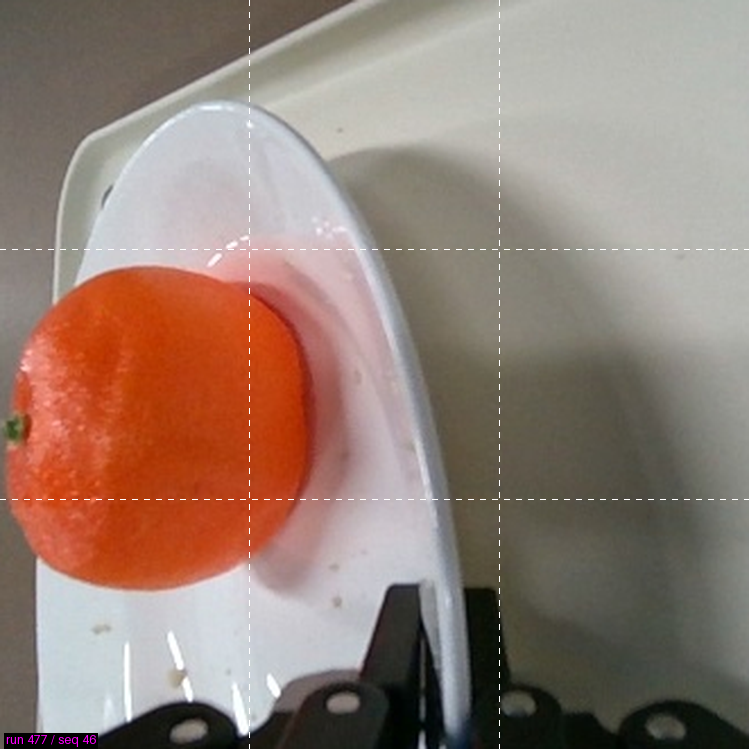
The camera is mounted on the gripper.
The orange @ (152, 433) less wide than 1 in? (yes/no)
no
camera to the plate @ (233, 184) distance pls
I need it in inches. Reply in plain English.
The distance from the camera to the plate @ (233, 184) comes out to 8.3 in.
